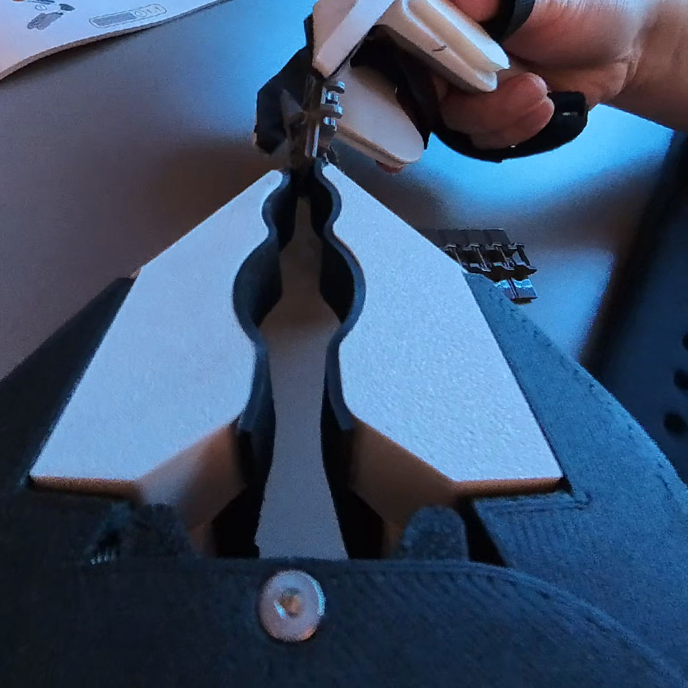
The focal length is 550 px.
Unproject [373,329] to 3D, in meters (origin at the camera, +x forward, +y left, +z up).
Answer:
(0.087, -0.004, 0.003)

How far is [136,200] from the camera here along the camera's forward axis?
0.699ft

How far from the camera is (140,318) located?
86 mm

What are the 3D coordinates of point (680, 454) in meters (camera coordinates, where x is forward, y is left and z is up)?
(0.210, -0.113, -0.034)

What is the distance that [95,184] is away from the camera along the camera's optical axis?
0.210 metres

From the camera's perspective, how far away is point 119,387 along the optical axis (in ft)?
0.253

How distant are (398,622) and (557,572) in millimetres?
19

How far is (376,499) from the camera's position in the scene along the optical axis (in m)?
0.079

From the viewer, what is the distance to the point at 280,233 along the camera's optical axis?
0.399 ft

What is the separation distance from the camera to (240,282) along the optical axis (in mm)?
93

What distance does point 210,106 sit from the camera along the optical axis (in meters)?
0.249

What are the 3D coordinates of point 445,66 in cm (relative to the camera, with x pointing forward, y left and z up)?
(15.5, -3.0, 8.4)

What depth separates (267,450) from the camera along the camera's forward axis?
0.594 feet
